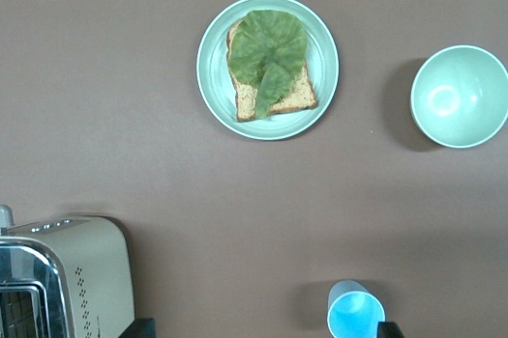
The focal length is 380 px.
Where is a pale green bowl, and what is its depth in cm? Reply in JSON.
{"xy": [461, 95], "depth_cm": 53.7}
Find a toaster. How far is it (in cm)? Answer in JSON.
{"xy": [84, 283], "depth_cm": 43.9}
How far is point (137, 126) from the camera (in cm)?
55.9
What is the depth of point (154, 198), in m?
0.570
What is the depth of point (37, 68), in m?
0.551
